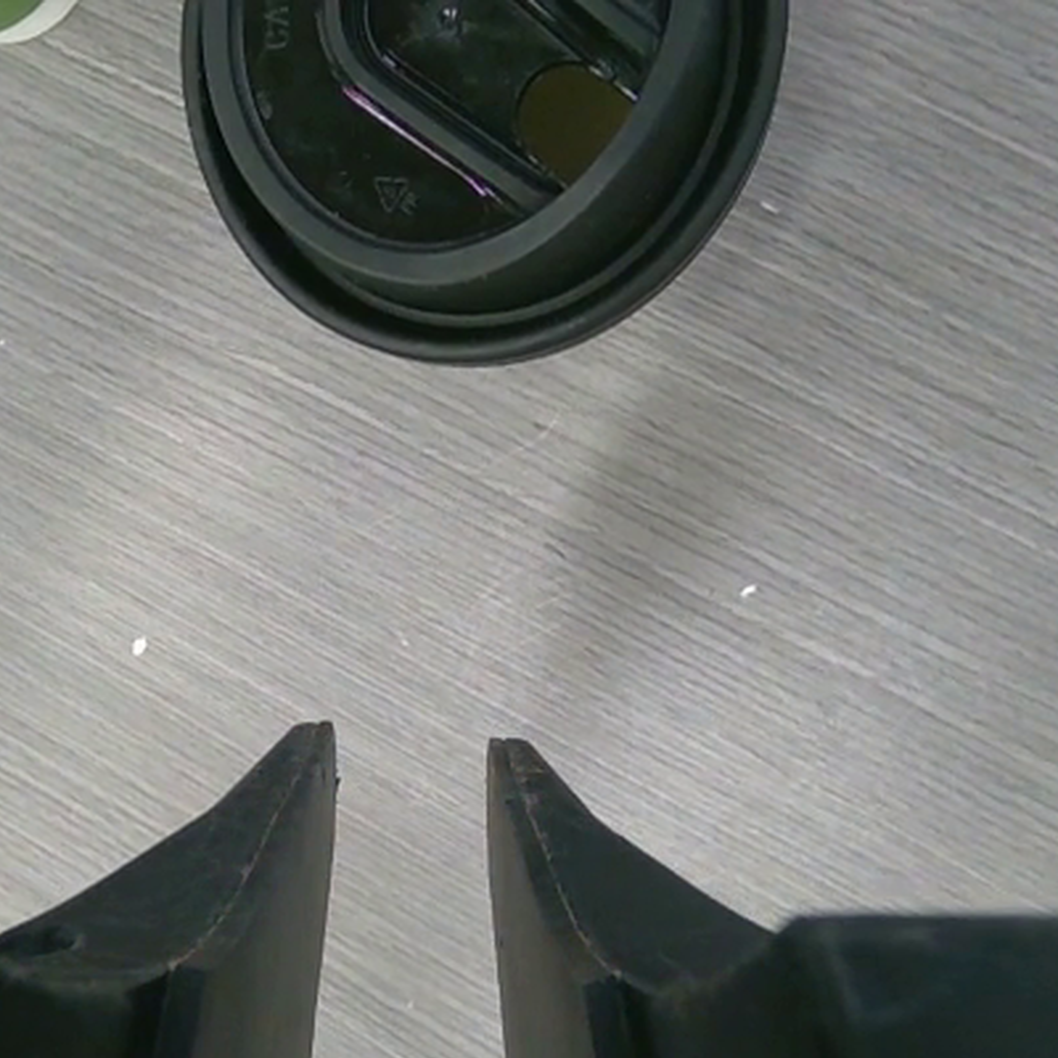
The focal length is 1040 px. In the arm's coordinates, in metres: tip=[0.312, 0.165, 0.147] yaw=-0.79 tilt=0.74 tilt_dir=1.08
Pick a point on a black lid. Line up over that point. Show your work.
Black lid: pixel (464, 178)
Where the gripper would land: (541, 618)
Offset right in the picture ≈ 0.005 m (as if seen from straight overhead; perspective puts the point's pixel left of the landing spot)
Offset up in the picture ≈ 0.081 m
Picture right, in the arm's axes = (cos(yaw), sin(yaw)) = (cos(-0.79), sin(-0.79)) = (0.704, -0.710)
Picture up, in the arm's axes = (-sin(yaw), cos(yaw)) = (0.710, 0.704)
Move = offset right * picture right + offset up * picture up = 0.005 * (0.704, -0.710) + 0.081 * (0.710, 0.704) = (0.061, 0.053) m
New position = tip + move = (0.312, 0.165) + (0.061, 0.053) = (0.373, 0.218) m
Length of the move = sqrt(0.061^2 + 0.053^2) = 0.081 m
Already lined up (within 0.02 m)? 0.081 >= 0.02, so no
